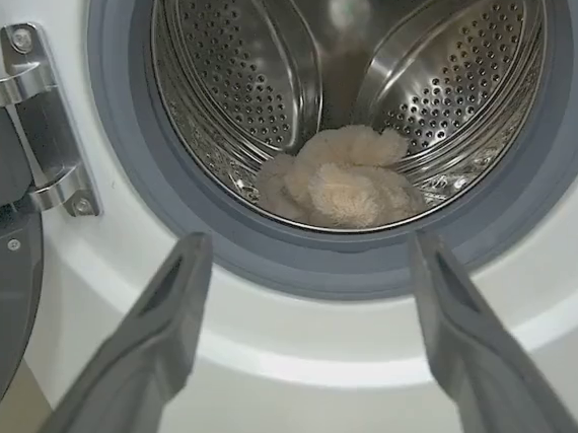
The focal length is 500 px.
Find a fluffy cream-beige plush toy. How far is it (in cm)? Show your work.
Location: (331, 188)
Edge pixels: (259, 194), (394, 170)
Size in pixels = sqrt((394 - 259)^2 + (194 - 170)^2) = 137 px
Actual size ≈ 14.0 cm
Distance = focal length * actual size / size in pixels = 500 * 14.0 / 137 = 51.1 cm
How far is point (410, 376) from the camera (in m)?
0.425
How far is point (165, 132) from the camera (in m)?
0.413
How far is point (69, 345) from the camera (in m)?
0.435
